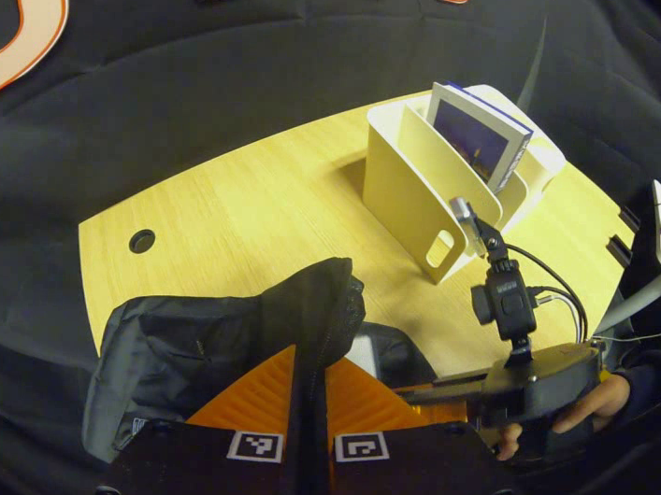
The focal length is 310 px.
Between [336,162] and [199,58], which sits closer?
[199,58]

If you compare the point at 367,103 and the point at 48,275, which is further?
the point at 367,103

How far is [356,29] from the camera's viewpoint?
46.6 centimetres

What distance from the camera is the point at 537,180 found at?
1.403 ft

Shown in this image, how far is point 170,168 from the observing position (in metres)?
0.55

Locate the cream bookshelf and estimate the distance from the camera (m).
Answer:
(423, 190), 0.384 m

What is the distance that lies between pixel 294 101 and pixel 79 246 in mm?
609

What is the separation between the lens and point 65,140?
1.080 ft

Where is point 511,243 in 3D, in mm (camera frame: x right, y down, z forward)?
(366, -5, 523)

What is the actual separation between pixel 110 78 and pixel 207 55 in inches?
6.68

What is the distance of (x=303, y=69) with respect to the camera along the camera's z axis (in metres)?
0.51

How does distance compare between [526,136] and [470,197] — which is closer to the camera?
[526,136]

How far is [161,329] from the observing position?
346 mm

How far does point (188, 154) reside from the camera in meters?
0.55

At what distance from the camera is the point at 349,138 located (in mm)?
670

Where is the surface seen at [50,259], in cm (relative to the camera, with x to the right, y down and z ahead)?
(-65.5, 4.3, 47.2)

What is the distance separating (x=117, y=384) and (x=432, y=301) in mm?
482

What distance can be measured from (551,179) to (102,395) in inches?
31.95

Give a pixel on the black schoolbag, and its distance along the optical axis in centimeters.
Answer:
(191,349), 34.0 centimeters
